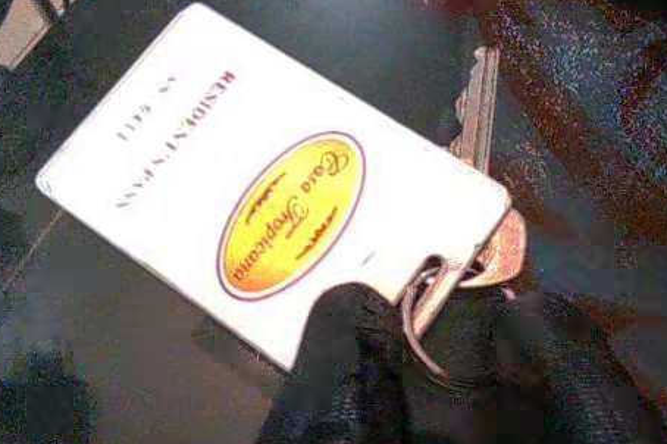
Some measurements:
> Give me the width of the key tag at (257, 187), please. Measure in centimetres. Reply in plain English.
Probably around 5.3 centimeters.
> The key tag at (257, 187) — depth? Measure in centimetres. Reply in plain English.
It's roughly 11.8 centimeters from the lens.
